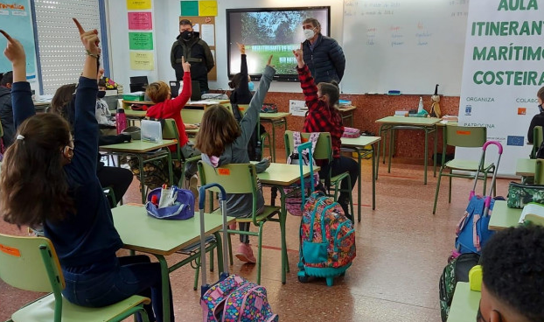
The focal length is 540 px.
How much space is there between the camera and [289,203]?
12.0 ft

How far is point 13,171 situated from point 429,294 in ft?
7.79

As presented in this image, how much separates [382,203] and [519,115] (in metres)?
1.96

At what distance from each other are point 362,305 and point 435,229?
1589 millimetres

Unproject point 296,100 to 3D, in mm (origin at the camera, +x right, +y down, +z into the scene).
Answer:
(351, -845, 7626)

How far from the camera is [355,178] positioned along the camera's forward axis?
450cm

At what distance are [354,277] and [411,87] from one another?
442 centimetres

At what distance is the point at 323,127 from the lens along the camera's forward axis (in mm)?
4170

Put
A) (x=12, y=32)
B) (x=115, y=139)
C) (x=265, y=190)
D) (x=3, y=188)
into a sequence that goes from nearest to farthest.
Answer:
(x=3, y=188)
(x=115, y=139)
(x=265, y=190)
(x=12, y=32)

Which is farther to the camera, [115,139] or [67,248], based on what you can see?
[115,139]

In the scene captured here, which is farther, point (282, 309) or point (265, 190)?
point (265, 190)

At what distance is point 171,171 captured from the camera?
5.05 meters

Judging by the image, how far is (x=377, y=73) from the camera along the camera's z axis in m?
7.46

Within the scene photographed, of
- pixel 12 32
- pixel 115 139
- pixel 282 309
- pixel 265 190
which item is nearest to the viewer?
pixel 282 309

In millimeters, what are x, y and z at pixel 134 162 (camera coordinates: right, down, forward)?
(-1221, 14, 4884)

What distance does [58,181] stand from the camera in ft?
6.23

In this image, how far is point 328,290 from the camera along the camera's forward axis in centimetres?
326

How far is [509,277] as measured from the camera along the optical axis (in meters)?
0.84

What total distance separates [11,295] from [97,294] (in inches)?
60.5

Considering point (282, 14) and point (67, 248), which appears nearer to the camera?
point (67, 248)

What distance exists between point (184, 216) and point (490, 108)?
14.8 ft

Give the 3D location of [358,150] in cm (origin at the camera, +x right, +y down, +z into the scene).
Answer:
(74, -9, 464)

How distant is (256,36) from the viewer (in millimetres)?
8146
